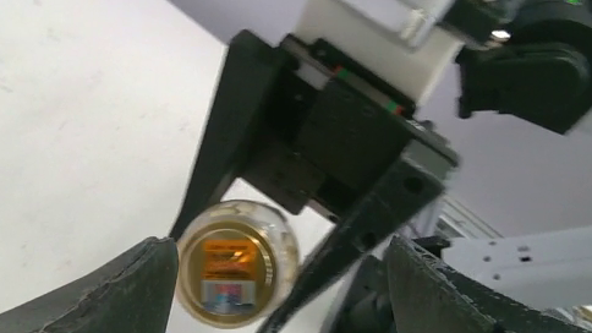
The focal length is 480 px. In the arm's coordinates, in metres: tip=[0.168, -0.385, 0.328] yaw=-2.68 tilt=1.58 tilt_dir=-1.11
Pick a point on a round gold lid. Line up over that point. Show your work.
Round gold lid: pixel (225, 260)
Going straight down, the gripper lands at: (250, 278)
Gap right in the picture ≈ -0.009 m
Gap up in the picture ≈ 0.006 m
Picture right, in the arm's axes = (cos(yaw), sin(yaw)) = (cos(-2.68), sin(-2.68)) = (-0.895, -0.445)
Picture up, in the arm's axes = (-sin(yaw), cos(yaw)) = (0.445, -0.895)
Move = gap right · picture right + gap up · picture up = -0.009 · (-0.895, -0.445) + 0.006 · (0.445, -0.895) = (0.011, -0.001) m
New position = tip + move = (0.168, -0.385) + (0.011, -0.001) = (0.179, -0.386) m
Distance to move = √(0.011² + (-0.001)²) = 0.011 m
Lined up before the move (within 0.02 m)? 0.011 < 0.02, so yes
